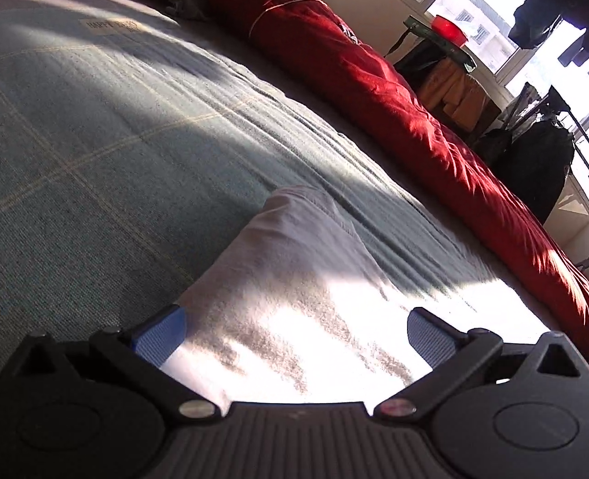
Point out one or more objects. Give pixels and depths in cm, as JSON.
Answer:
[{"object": "red duvet", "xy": [393, 103], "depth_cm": 64.5}]

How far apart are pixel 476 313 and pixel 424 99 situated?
4.914ft

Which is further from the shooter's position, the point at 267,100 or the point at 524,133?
the point at 524,133

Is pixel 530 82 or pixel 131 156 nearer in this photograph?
pixel 131 156

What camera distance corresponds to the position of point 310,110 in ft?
1.857

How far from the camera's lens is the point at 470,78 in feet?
4.875

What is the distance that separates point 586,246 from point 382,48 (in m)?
2.316

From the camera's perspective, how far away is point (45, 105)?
189 millimetres

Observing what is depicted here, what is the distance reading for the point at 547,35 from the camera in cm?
138.6

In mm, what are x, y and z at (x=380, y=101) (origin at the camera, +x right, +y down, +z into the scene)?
(171, -273, 625)

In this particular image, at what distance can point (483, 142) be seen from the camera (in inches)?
72.43

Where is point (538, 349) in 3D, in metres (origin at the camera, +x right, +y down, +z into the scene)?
(0.066, 0.031, 0.072)

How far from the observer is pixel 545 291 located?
2.376ft

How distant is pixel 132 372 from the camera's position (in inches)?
2.87

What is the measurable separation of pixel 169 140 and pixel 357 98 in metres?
0.469

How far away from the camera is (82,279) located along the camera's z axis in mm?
143

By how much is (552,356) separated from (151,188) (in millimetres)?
229

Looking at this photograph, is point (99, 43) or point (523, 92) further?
point (523, 92)
